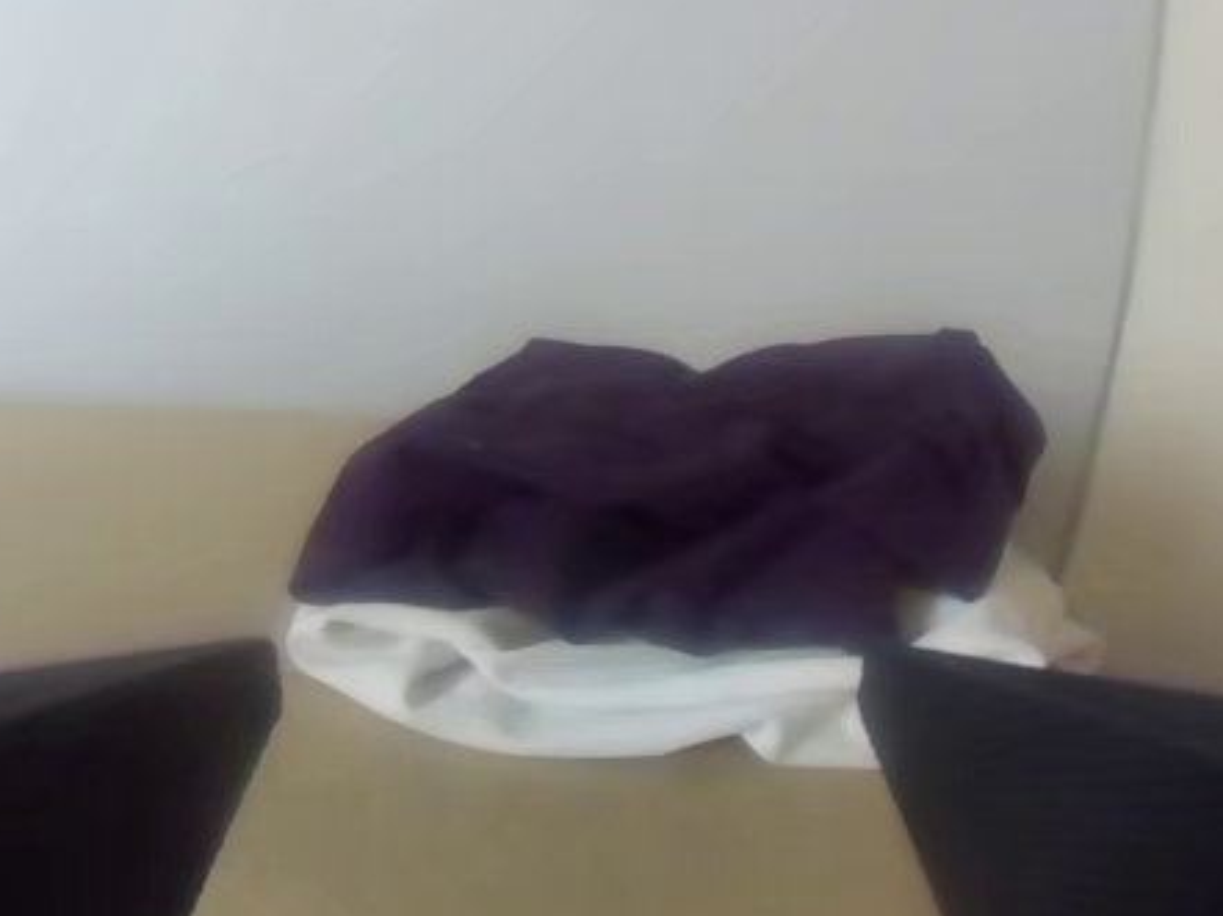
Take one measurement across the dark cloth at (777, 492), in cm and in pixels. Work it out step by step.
Real size ≈ 25.7 cm
Opposite edges: (325, 504), (1025, 486)
Apparent size = √((1025 − 325)² + (504 − 486)²) = 700 px
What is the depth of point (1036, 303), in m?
0.76
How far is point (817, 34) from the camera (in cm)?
66.8
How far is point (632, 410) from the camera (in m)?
0.37
